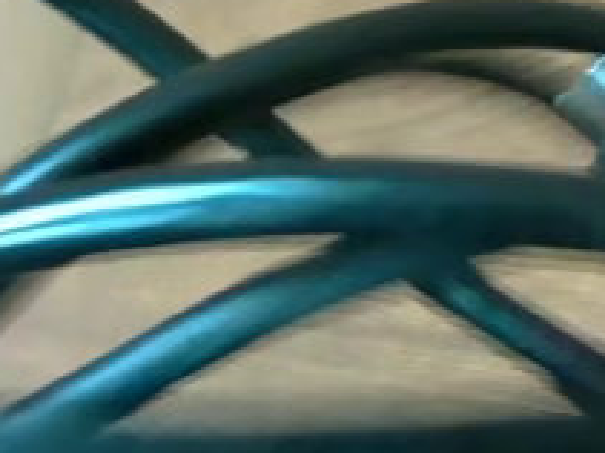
The direct distance between the surface at (10, 379) and the surface at (411, 325) works out to 46.6cm.
Measured from the camera, the surface at (411, 325) is 46.7cm away.
From the lens, the surface at (10, 379) is about 82.6cm away.
In this image, the depth of the surface at (451, 399) is roughly 43.0cm.
The surface at (331, 331) lies at roughly 51.4cm from the camera.
In camera coordinates, the surface at (417, 96) has a depth of 51.6cm.
